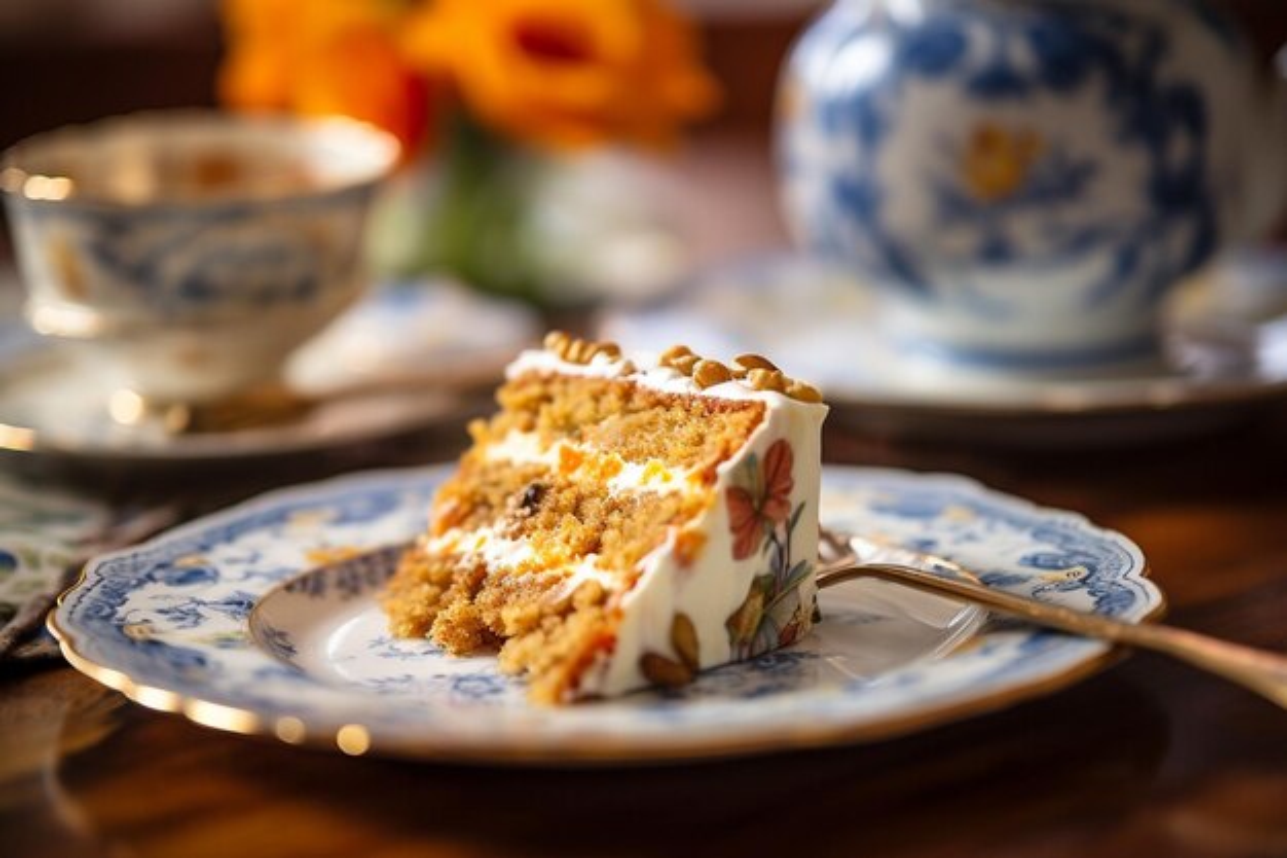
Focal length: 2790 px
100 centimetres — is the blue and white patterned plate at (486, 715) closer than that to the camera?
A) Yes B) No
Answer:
A)
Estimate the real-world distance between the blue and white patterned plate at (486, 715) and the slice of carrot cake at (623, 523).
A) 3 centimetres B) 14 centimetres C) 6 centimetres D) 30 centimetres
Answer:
C)
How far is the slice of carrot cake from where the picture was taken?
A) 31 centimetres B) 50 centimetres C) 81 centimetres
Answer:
B)
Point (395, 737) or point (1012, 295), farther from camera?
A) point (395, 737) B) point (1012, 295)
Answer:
B)
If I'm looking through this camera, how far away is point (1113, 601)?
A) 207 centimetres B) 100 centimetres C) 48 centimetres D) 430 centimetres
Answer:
C)
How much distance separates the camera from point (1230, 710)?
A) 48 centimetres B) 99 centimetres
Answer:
A)
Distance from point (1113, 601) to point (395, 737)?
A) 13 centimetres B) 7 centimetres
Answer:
A)
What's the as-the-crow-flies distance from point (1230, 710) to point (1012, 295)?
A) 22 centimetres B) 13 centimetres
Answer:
A)
